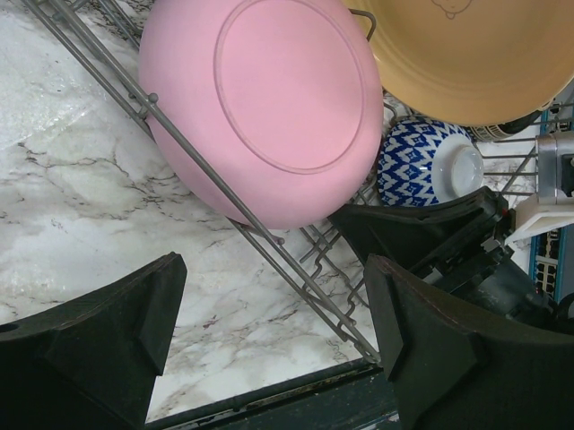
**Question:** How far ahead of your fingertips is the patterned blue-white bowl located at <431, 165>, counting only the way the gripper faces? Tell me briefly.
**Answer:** 15.7 cm more.

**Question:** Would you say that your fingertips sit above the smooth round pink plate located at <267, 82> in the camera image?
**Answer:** No.

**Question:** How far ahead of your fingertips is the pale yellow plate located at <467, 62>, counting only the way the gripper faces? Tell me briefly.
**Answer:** 17.6 cm more.

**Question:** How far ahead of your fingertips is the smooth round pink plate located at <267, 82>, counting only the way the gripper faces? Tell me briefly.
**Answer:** 13.3 cm more.

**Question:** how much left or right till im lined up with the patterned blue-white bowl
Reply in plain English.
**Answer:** Roughly 13.4 cm to the right for the patterned blue-white bowl.

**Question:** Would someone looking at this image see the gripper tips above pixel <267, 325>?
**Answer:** Yes.

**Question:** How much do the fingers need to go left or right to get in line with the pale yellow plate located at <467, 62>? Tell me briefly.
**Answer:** Maybe 14.0 cm to the right.

